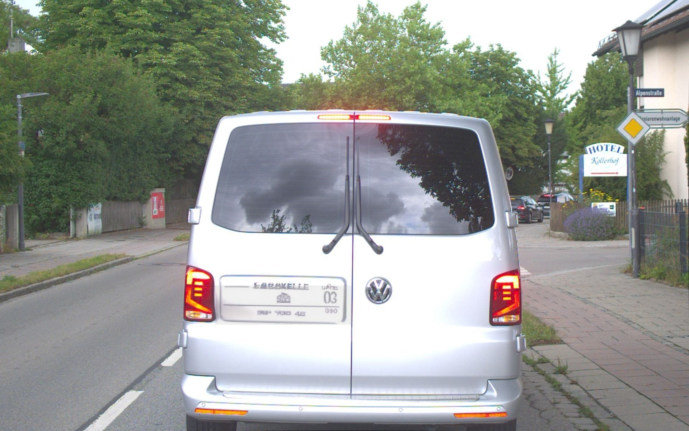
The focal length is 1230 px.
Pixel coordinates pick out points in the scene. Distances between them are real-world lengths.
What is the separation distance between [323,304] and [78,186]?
103ft

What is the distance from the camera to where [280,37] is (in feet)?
180

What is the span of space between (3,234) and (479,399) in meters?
22.7

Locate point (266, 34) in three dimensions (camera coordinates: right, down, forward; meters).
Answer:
(-3.28, -7.59, 53.17)

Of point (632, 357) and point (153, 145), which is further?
point (153, 145)

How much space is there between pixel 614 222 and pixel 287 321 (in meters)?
30.3

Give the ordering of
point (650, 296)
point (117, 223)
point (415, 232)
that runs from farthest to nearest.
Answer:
point (117, 223), point (650, 296), point (415, 232)

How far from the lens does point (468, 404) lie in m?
6.19

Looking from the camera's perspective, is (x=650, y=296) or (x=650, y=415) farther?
(x=650, y=296)

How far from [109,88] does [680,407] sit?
97.9ft

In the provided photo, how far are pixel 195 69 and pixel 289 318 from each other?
4476 cm

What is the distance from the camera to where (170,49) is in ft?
158

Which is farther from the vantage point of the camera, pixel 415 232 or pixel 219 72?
pixel 219 72

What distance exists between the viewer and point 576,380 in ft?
33.1

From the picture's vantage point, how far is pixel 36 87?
3665 centimetres

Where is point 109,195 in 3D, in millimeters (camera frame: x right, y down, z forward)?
(-7306, -488, 38643)

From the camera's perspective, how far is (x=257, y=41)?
5283 centimetres

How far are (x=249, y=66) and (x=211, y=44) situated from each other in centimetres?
291

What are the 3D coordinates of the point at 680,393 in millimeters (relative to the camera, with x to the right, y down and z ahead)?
(2542, 1364, 9251)

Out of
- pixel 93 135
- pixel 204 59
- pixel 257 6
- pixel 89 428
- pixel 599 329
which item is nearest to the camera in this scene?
pixel 89 428

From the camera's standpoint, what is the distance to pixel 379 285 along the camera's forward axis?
20.2ft

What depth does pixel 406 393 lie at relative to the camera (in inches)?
242

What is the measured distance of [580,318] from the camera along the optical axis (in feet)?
46.8
